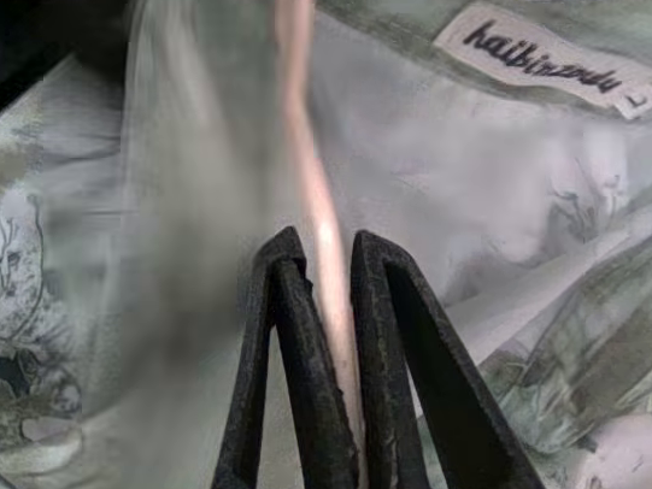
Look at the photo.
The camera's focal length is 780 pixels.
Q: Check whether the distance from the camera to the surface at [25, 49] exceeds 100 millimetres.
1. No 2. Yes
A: 2. Yes
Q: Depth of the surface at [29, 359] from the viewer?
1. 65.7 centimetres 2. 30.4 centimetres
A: 2. 30.4 centimetres
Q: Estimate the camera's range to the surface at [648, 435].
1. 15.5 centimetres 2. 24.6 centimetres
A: 2. 24.6 centimetres
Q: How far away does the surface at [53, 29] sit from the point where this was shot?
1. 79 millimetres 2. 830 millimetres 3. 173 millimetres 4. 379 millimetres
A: 3. 173 millimetres
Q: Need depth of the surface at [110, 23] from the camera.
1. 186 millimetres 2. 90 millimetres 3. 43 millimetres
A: 1. 186 millimetres
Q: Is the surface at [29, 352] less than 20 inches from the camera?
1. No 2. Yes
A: 2. Yes
